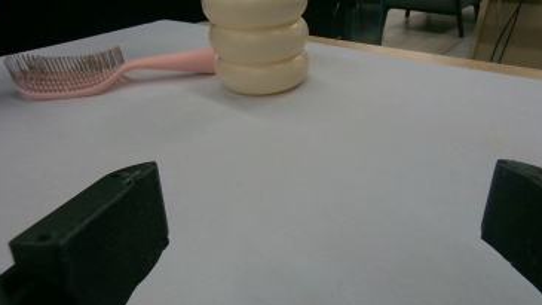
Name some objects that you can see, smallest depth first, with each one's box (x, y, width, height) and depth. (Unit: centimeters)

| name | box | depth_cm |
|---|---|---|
| cream ribbed vase | [202, 0, 107, 95] | 30.4 |
| pink hairbrush | [4, 48, 211, 52] | 36.9 |

